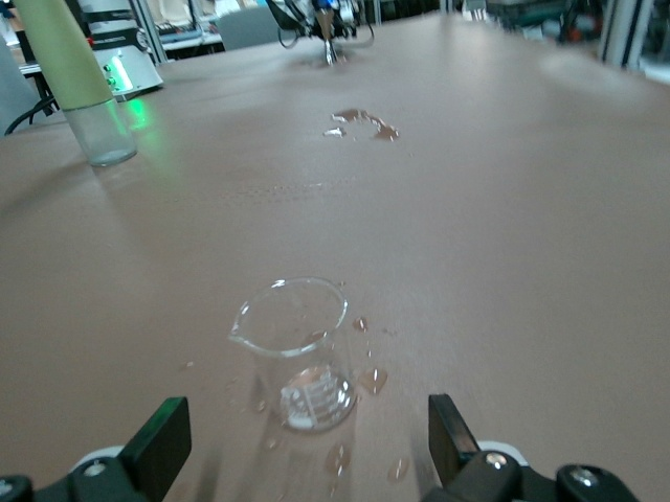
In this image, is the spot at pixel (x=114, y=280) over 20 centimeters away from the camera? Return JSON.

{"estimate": true}

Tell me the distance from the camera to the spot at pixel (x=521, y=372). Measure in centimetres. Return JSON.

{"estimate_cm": 20.6}

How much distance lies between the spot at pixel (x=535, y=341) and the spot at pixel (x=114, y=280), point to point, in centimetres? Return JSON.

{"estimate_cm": 31.7}

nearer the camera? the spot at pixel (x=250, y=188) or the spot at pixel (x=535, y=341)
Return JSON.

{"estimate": "spot at pixel (x=535, y=341)"}

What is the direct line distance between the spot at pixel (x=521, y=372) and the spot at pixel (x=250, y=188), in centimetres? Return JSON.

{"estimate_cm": 33.5}

